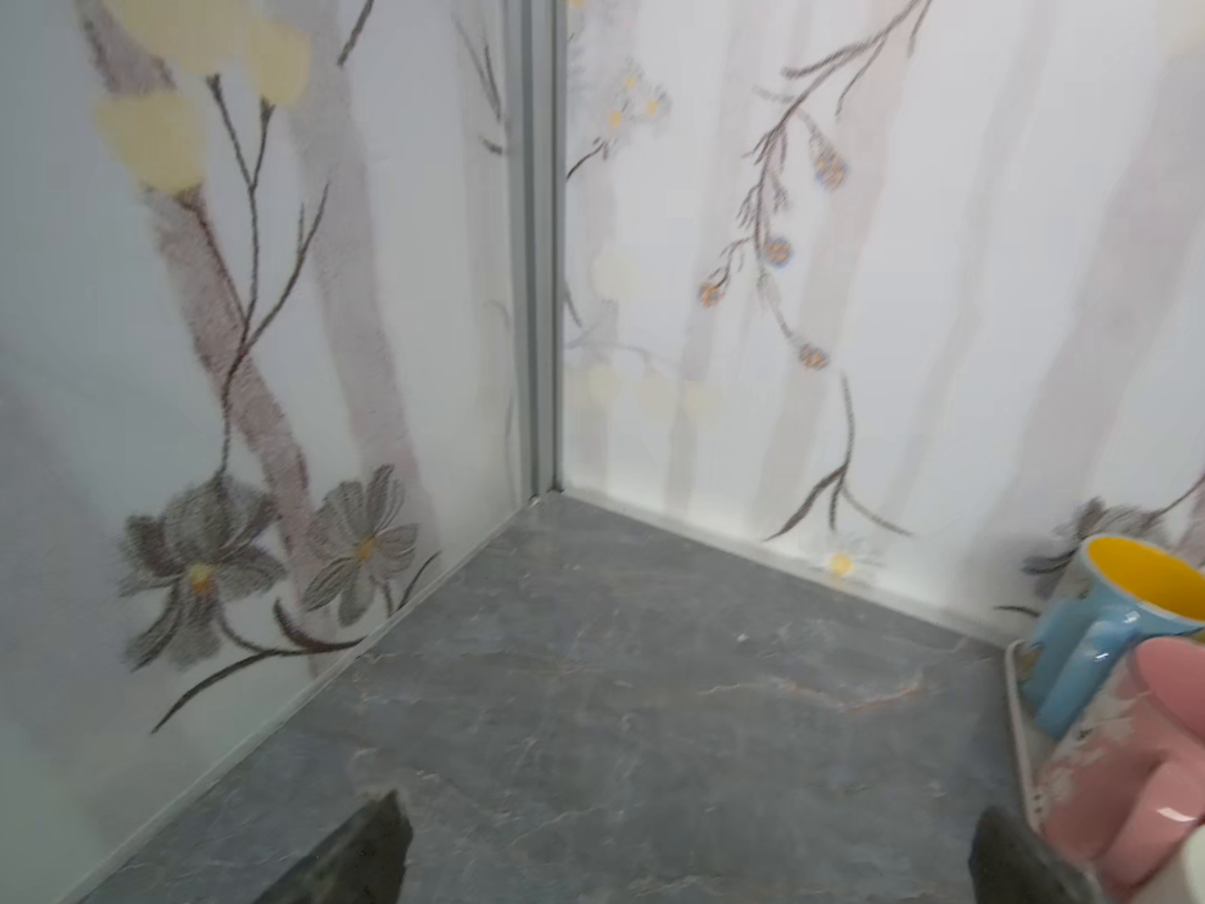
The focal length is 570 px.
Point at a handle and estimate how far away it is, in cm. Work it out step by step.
Pixel: (1168, 808)
Edge pixels: (1119, 884), (1191, 772)
Size in pixels = √((1191 − 1119)² + (884 − 772)²) = 133 px
Real size ≈ 6.1 cm
Depth = focal length × real size / size in pixels = 570 × 6.1 / 133 = 26.1 cm
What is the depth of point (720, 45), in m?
0.399
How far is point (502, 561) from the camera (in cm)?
47.3
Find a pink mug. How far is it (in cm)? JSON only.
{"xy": [1190, 744], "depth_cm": 25.2}
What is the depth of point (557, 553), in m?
0.490
